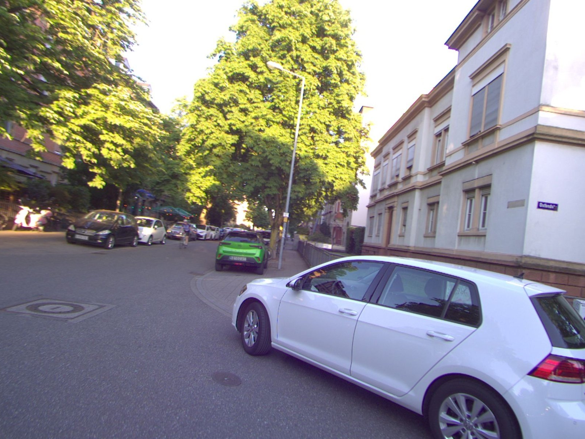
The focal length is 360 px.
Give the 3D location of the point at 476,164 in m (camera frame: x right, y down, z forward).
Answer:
(6.76, -1.93, 13.09)

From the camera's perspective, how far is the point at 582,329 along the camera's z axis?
2657 millimetres

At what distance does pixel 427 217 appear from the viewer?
19.1m

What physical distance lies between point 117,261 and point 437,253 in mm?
12546

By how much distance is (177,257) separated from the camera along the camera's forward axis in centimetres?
1629

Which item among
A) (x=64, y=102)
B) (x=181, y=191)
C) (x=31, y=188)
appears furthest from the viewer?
(x=181, y=191)

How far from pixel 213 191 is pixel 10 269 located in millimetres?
28608

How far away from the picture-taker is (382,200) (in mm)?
27342

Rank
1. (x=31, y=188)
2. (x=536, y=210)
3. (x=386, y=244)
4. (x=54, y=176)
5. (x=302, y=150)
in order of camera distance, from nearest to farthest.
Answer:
(x=536, y=210), (x=302, y=150), (x=31, y=188), (x=386, y=244), (x=54, y=176)

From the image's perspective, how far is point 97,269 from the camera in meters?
9.89

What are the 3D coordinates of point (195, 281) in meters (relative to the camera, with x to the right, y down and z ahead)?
(-2.80, 1.72, 10.49)

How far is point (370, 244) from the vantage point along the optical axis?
29283mm

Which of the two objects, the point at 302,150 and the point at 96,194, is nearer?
the point at 302,150

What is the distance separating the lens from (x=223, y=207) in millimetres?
54287

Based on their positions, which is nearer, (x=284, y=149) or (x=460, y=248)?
(x=460, y=248)

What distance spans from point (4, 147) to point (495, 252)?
97.6ft

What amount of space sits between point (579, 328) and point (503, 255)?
9.03 m

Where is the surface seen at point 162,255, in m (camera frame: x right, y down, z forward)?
(-5.89, 1.58, 16.57)

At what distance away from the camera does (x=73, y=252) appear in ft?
44.4

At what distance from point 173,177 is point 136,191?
421 inches

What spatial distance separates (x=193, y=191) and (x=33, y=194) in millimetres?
15174

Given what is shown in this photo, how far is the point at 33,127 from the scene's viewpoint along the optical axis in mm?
11563

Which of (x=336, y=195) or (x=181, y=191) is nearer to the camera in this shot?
(x=336, y=195)
